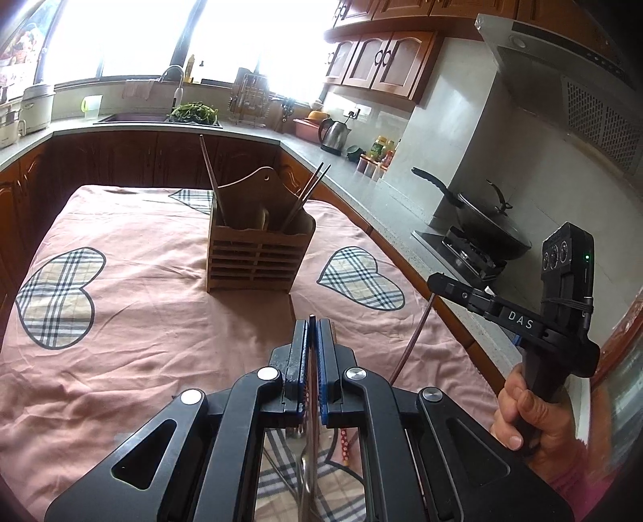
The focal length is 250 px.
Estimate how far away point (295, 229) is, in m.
0.388
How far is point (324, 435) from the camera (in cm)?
24.1
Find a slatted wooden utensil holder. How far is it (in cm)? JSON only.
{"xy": [248, 258], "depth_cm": 34.8}
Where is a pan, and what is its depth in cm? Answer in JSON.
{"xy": [485, 225], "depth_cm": 58.9}
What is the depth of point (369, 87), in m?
1.050
